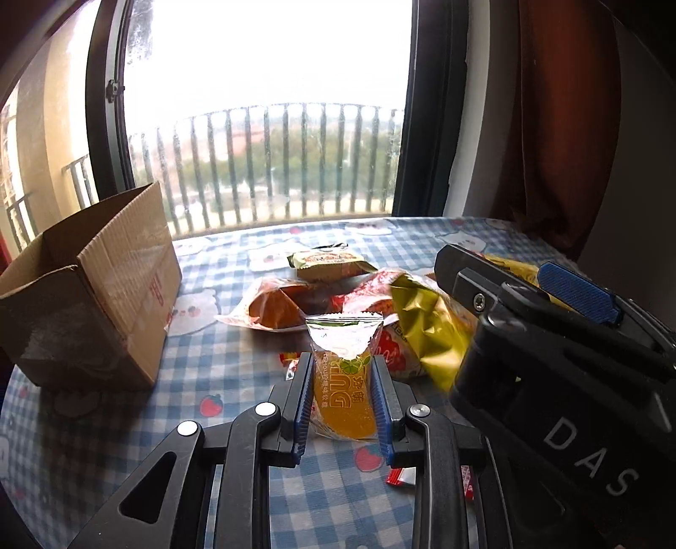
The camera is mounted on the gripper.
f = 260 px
I want to know how far the surface at column 154, row 246 is from the camera. Report lengths in mm.
Roughly 231mm.

the depth at the surface at column 333, row 249? Report lengths in mm.
Roughly 349mm.

The surface at column 448, row 254: less than 50mm from camera? Answer yes or no.
no

Check whether the distance from the camera to the surface at column 511, row 267 is below 120mm. Answer yes or no.
no

What's the depth of the surface at column 410, row 183 in this frame? Report lengths in mm.
Maybe 634mm.

How far would I have to move to get from the surface at column 154, row 246 to the surface at column 448, row 254 in a straight line? Report lengths in mm.
Around 287mm, point to point.

Tell me: the surface at column 537, row 257 or the surface at column 412, row 508, which is nearer the camera?
I'd say the surface at column 412, row 508.

Using depth, how far is the surface at column 511, row 267 from the surface at column 333, row 249? Report lengths in mm.
Approximately 226mm.

